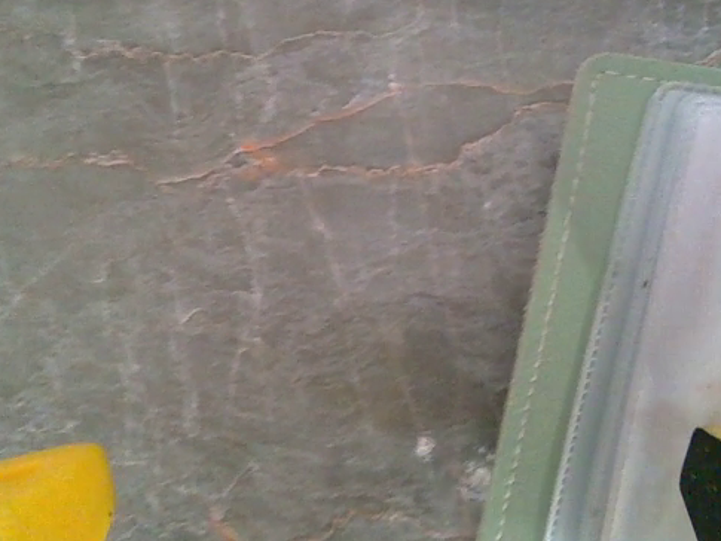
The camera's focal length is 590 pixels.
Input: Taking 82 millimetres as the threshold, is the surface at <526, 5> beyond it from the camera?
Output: Yes.
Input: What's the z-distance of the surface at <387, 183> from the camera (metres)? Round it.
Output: 0.12 metres.
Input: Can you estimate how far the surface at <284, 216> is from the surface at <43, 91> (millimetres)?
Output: 77 millimetres.
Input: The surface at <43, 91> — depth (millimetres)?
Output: 152 millimetres.
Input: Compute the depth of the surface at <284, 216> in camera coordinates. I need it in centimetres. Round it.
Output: 13 centimetres.
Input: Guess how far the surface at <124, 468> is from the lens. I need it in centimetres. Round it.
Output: 15 centimetres.
